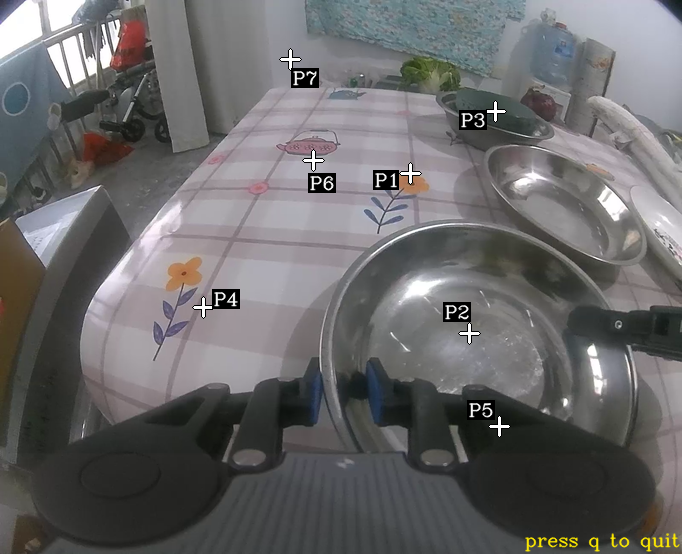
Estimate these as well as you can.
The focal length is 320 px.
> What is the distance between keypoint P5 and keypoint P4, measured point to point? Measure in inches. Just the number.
7.7
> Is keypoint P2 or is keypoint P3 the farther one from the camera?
keypoint P3
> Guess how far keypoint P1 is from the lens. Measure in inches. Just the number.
12.4
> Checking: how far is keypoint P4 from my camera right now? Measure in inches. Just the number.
8.2
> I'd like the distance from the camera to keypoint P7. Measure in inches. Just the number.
60.7
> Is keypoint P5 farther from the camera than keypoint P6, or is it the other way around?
keypoint P6
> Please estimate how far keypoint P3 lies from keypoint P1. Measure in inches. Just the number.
6.0
